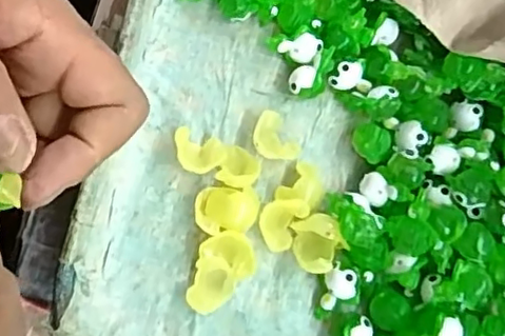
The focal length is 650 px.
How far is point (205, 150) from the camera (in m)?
0.275
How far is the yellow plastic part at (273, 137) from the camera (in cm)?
28.3
